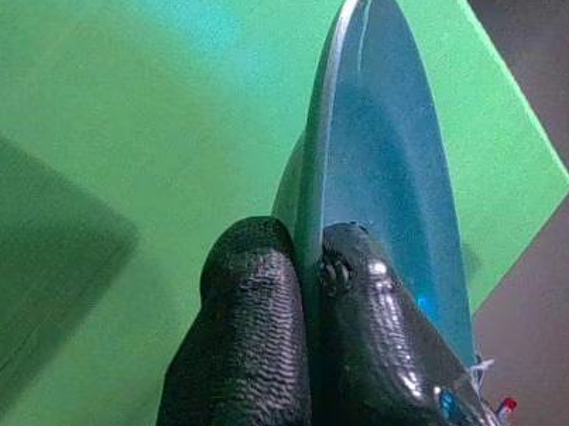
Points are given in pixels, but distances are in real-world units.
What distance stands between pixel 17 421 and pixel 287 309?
0.416m

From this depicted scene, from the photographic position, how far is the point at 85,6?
32.0 centimetres

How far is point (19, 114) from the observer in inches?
12.80

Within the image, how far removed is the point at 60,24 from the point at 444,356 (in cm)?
31.5

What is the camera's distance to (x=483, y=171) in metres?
0.569

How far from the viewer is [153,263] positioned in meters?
0.412

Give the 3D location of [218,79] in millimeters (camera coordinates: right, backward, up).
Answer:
(-45, -380, 89)

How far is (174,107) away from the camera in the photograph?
1.222 feet

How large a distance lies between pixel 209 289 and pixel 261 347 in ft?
0.044

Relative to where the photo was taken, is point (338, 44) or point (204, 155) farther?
point (204, 155)

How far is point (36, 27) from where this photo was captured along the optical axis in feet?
1.022

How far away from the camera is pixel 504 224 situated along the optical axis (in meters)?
0.618

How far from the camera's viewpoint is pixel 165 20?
34.7 cm

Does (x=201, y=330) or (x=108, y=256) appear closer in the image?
(x=201, y=330)

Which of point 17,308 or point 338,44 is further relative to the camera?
point 17,308

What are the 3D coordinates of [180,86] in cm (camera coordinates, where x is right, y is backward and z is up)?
(-6.8, -36.9, 8.2)

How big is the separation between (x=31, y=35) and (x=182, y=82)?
9.6 centimetres

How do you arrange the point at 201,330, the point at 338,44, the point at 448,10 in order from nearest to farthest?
the point at 201,330, the point at 338,44, the point at 448,10

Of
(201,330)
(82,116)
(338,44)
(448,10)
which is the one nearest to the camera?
(201,330)

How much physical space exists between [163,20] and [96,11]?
0.134 feet

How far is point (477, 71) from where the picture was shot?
0.512 metres

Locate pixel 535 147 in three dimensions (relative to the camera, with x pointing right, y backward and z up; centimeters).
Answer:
(25.4, -59.5, 6.7)

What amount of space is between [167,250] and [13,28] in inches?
7.09
